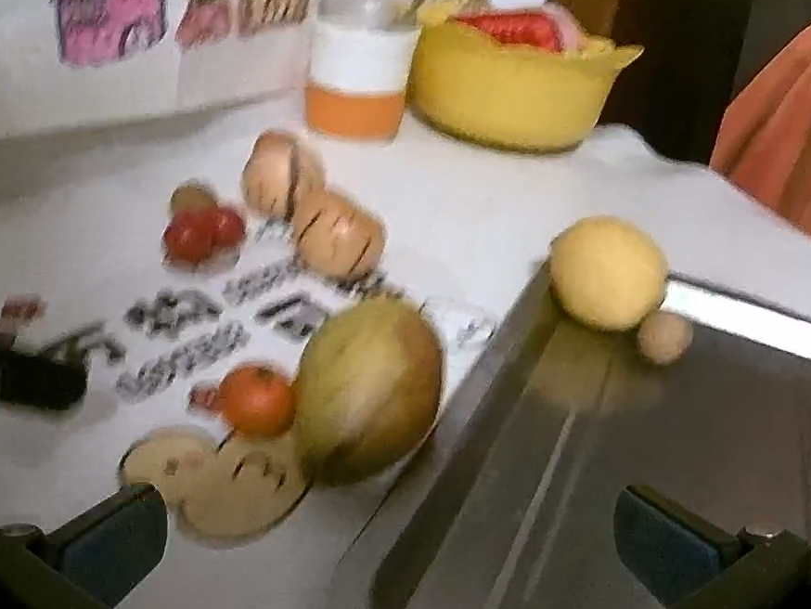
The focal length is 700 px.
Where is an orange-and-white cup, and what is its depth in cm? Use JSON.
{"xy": [364, 48], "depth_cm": 48.2}
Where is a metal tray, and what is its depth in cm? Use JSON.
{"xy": [487, 564], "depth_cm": 21.2}
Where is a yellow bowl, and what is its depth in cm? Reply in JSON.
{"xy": [523, 99], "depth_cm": 52.0}
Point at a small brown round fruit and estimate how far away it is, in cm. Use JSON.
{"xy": [662, 338], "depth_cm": 31.5}
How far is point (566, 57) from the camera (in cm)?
48.8
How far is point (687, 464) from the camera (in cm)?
26.4
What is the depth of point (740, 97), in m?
0.77
